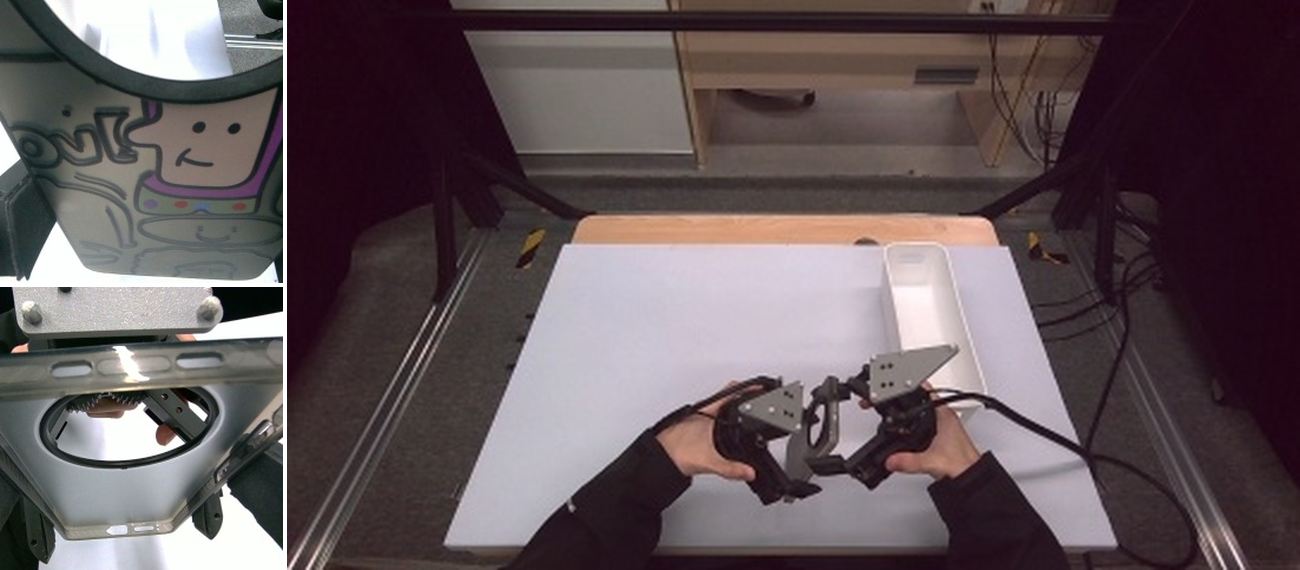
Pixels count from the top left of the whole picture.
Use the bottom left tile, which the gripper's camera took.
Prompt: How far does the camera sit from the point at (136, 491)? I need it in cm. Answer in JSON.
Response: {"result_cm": 9.9}

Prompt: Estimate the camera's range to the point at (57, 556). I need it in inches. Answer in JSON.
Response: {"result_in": 8.3}

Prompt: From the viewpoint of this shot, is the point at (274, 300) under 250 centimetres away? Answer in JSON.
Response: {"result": true}

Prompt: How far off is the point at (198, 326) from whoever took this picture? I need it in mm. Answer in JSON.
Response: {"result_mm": 80}

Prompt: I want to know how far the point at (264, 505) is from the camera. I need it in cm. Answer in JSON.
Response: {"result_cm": 8.5}

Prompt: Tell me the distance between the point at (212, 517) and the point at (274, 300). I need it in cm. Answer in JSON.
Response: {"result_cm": 126.0}

